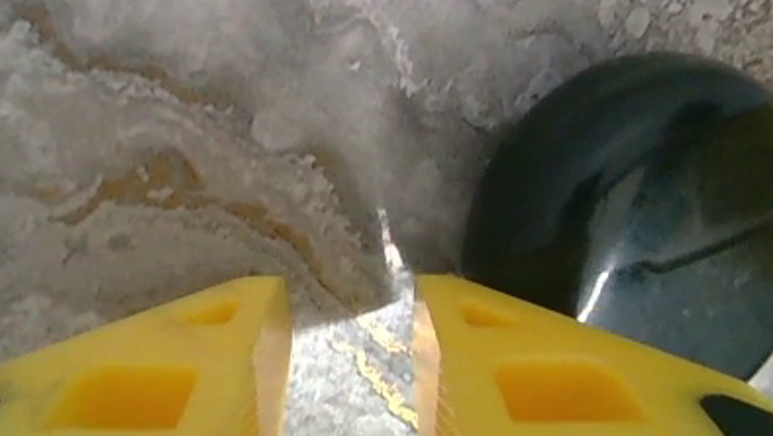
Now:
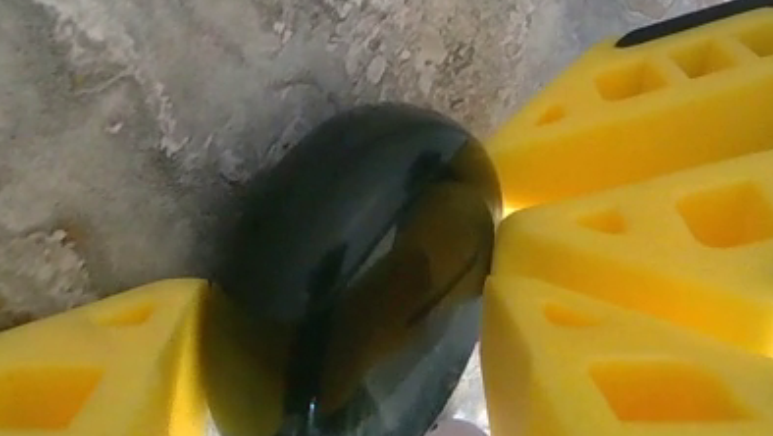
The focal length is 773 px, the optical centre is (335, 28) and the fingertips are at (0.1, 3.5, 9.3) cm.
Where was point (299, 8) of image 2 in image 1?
out of view
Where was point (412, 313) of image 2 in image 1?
[678, 256]
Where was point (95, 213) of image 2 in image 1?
[340, 142]
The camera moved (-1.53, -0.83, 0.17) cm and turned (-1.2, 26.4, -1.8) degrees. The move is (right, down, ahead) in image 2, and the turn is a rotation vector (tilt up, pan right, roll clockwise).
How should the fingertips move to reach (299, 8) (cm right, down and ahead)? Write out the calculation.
In image 1: out of view, so can't triangulate
Depth by eye ≈ 9.5 cm
Right of the camera = (x - centre x) * depth / focal length = (299 - 335) * 9.5 / 773 = -0.4 cm
Down from the camera = (y - centre y) * depth / focal length = (8 - 28) * 9.5 / 773 = -0.2 cm
From the fingertips = (right, down, depth) - fingertips = (-0.4, -0.2, 9.5) - (0.1, 3.5, 9.3) = (-0.5, -3.7, 0.2) cm
Between the fingers? no
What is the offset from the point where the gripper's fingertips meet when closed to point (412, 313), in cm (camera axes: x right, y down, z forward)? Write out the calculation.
In image 1: (678, 256)
Lens distortion: small
Without the rotation = (678, 256) rotated by (1.2, -26.4, 1.8) degrees = (295, 224)
Shift in x = 295 - 412 = -117 px
Pixels from centre = 295 - 335 = -40 px
Depth = (focal length * move right - pixels from centre * move ahead) / shift = (773 * (-1.53) - (-40) * 0.17) / (-117) = (-1182.69 - (-6.8)) / (-117) = -1175.89 / (-117) = 10.1 cm
Right of the camera = (x - centre x) * depth / focal length = (412 - 335) * 10.1 / 773 = 1.0 cm
Down from the camera = (y - centre y) * depth / focal length = (313 - 28) * 10.1 / 773 = 3.7 cm
From the fingertips = (right, down, depth) - fingertips = (1.0, 3.7, 10.1) - (0.1, 3.5, 9.3) = (0.9, 0.2, 0.8) cm
Between the fingers? maybe
